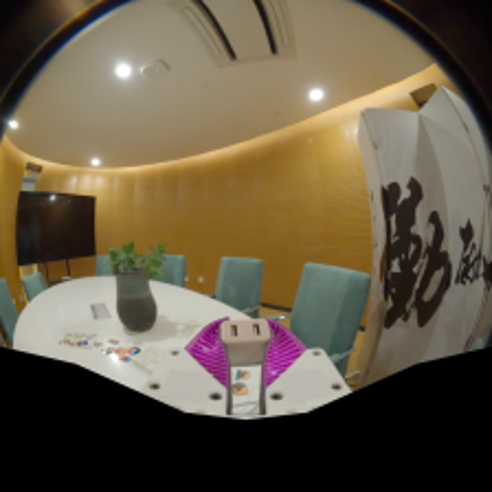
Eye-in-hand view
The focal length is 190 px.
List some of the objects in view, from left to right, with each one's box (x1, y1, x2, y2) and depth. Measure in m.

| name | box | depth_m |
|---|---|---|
| teal upholstered chair | [97, 255, 114, 277] | 1.867 |
| green potted plant | [110, 242, 165, 332] | 0.673 |
| dark ceramic vase | [116, 270, 158, 332] | 0.671 |
| teal upholstered chair | [156, 255, 187, 288] | 1.916 |
| teal upholstered chair | [213, 257, 264, 318] | 1.578 |
| colorful sticker | [233, 382, 248, 395] | 0.408 |
| colorful sticker | [235, 369, 250, 380] | 0.479 |
| teal upholstered chair | [290, 264, 371, 376] | 0.883 |
| round ceiling light | [310, 88, 325, 101] | 1.502 |

